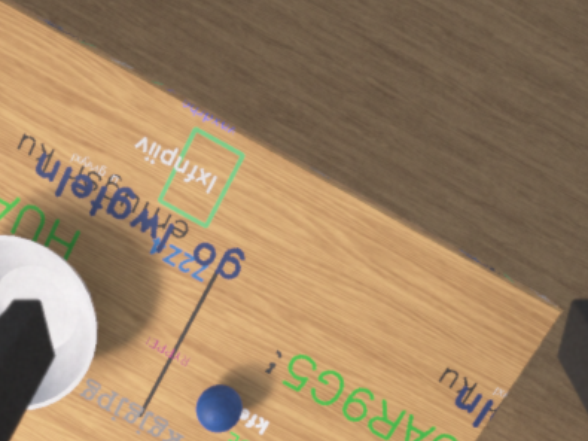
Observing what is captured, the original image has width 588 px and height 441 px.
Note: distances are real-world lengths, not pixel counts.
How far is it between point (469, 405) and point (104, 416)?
0.27 metres

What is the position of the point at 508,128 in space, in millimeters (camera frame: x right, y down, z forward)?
(465, -199, 1316)

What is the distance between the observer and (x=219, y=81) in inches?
53.35

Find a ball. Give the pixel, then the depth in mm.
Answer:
[219, 408], 417 mm

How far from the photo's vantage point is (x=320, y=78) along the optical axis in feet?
4.38

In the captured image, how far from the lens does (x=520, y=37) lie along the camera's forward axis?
1286 millimetres

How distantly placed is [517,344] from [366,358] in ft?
0.35

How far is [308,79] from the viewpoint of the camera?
133.8cm

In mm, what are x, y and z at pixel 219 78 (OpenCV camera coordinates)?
(-165, -316, 1354)

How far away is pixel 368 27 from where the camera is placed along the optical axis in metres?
1.31

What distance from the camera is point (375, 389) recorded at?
1.436 feet

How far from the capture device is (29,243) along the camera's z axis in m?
0.40

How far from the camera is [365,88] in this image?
1.33 m
